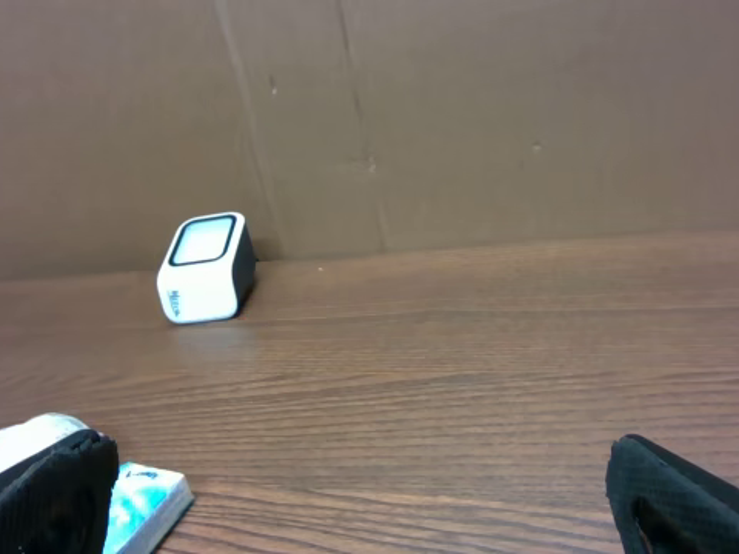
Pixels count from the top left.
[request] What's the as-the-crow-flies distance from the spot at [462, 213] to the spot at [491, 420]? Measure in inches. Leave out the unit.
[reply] 12.6
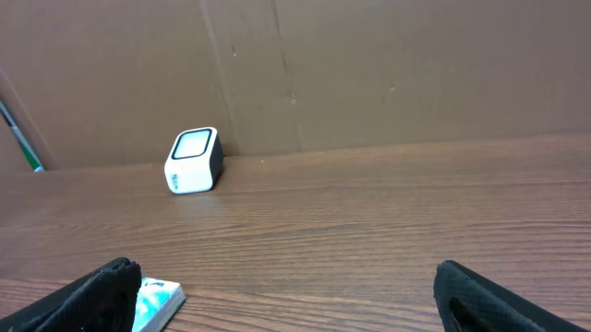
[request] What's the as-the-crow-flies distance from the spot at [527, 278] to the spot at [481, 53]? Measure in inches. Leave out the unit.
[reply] 15.2
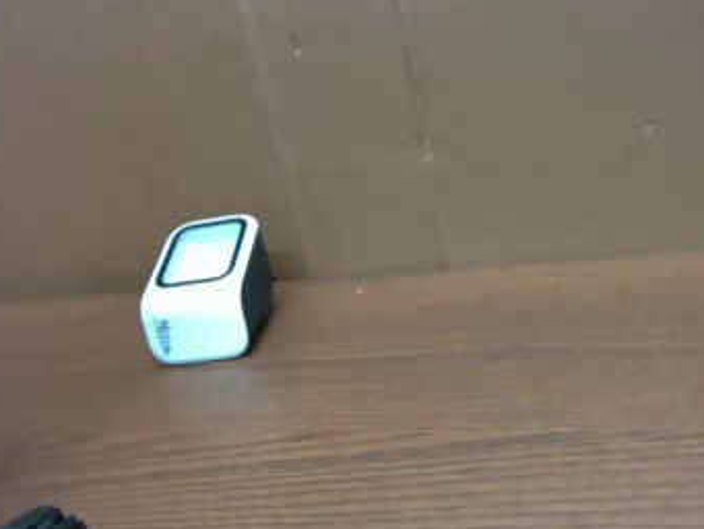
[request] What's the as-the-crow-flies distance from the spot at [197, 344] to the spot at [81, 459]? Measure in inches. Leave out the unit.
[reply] 5.1
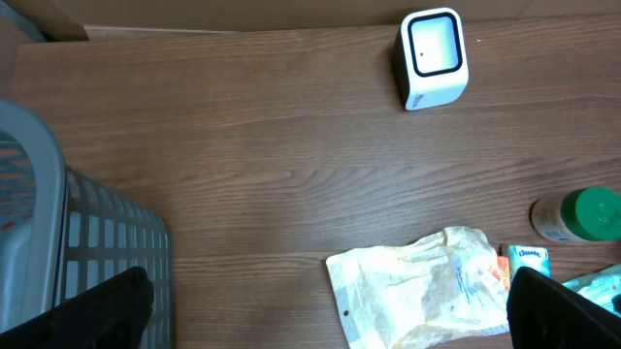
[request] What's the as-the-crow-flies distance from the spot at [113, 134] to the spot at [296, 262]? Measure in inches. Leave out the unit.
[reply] 14.2
